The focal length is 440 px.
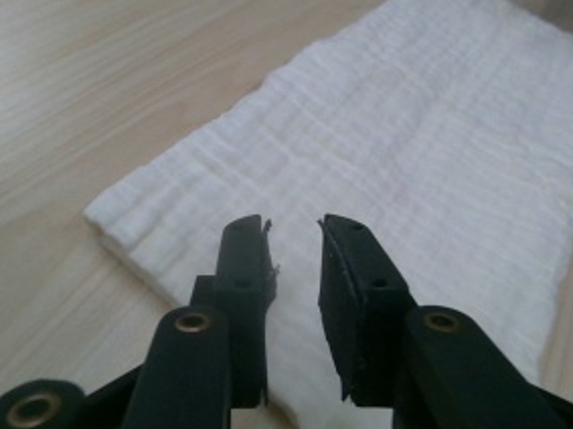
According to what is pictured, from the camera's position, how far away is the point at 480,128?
227mm

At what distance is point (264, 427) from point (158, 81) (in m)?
0.155

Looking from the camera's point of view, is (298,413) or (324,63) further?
(324,63)

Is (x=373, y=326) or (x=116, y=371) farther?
(x=116, y=371)

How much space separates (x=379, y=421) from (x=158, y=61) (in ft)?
0.596

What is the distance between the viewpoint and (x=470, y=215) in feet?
0.629

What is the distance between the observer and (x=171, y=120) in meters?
0.190

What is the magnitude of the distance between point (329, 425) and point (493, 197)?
5.00 inches

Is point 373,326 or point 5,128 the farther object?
point 5,128

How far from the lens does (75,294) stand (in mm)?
138

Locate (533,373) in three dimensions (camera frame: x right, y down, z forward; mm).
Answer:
(84, 54, 155)

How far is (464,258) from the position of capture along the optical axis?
17.8 cm

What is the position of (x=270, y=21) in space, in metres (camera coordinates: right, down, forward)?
(-0.010, -0.108, 0.248)

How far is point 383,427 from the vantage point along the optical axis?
4.51 inches

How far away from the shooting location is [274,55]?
23.1 cm

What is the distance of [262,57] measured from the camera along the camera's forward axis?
0.228 metres

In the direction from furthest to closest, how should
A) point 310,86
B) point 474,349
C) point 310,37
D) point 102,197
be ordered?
point 310,37, point 310,86, point 102,197, point 474,349

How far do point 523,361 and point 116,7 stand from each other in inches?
9.75

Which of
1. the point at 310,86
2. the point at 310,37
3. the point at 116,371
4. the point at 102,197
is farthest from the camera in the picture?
the point at 310,37

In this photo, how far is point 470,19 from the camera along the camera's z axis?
0.288m

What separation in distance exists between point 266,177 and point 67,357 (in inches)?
3.89

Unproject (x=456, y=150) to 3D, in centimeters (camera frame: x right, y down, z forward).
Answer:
(7.9, -3.0, 21.3)

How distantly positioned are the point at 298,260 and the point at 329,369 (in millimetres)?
46
